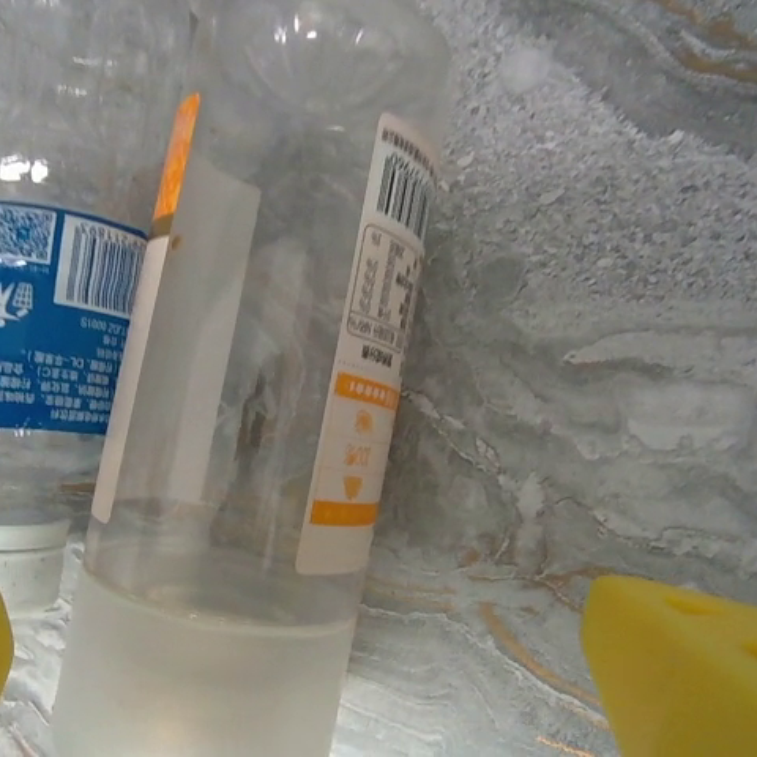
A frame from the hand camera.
Taking error as where the robot ended minus where it should be, in image x increasing rightward: if it should be at the orange bottle near (257,473) but ended at the blue bottle near (3,316), is the error negative or positive? Negative.
Along the image's horizontal, which way should someone push the orange bottle near (257,473) to move it toward the blue bottle near (3,316), left or right? Left.
